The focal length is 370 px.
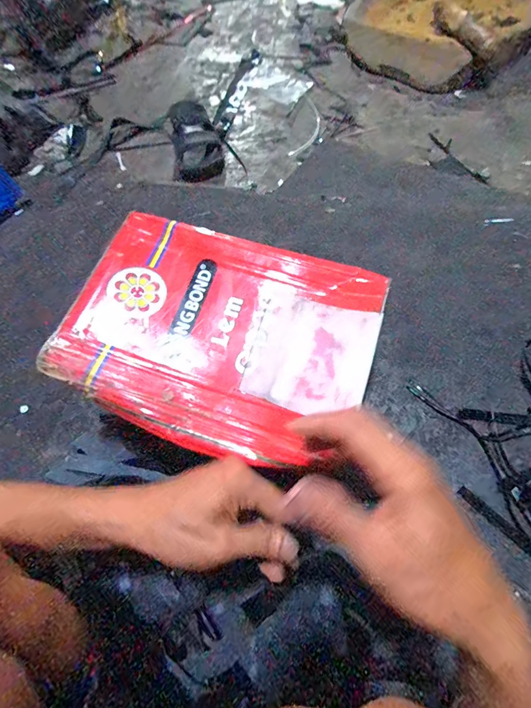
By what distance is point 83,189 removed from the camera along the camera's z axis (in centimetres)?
83.4

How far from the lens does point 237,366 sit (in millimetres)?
426

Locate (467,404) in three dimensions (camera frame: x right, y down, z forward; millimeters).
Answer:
(326, 81, 579)

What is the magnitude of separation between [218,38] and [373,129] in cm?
61.0

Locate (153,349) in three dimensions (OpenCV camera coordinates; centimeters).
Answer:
(-12.9, -0.6, 43.0)

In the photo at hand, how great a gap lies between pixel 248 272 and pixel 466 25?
3.462 feet

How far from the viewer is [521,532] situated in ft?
1.645

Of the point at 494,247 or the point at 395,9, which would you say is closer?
the point at 494,247

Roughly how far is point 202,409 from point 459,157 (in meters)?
0.867

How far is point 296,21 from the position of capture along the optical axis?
1090mm

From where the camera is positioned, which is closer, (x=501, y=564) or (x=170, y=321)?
(x=170, y=321)

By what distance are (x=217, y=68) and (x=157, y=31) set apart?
0.769 ft

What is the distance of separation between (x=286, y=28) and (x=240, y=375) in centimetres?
123.4

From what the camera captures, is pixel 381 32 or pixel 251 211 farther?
pixel 381 32

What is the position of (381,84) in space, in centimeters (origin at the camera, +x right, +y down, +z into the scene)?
(31.6, -73.8, 93.6)

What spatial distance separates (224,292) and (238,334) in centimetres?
5.6

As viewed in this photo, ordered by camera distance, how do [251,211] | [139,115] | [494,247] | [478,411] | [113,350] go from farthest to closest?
[139,115] → [251,211] → [494,247] → [478,411] → [113,350]

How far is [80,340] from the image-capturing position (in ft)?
1.356

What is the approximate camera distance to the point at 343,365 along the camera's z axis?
39.9 centimetres

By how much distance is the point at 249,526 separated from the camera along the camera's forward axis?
10.92 inches

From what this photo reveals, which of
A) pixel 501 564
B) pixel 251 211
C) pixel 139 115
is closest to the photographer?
pixel 501 564

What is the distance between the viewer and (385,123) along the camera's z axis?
891mm

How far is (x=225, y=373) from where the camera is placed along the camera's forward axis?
1.394 feet
